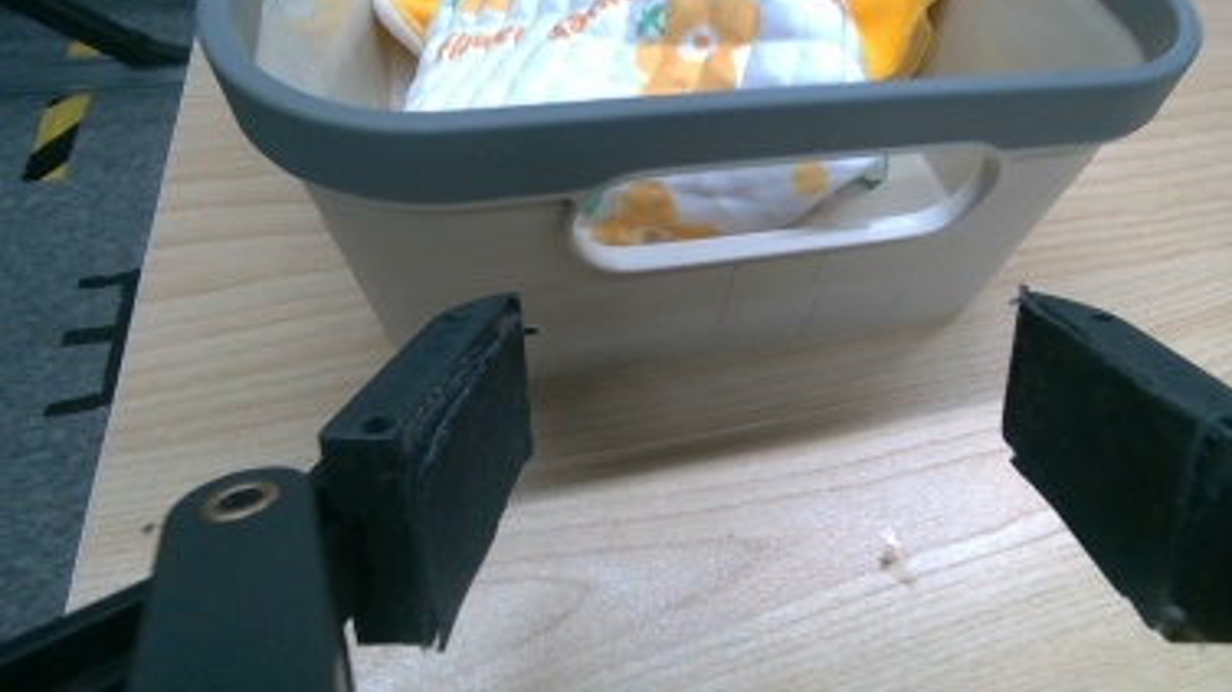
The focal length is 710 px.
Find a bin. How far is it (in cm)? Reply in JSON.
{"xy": [447, 191], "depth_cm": 11.3}
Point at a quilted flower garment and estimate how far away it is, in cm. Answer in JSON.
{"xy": [614, 1], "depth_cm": 16.2}
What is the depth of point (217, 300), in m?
0.19
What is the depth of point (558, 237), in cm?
13.1
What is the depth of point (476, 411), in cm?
8.3
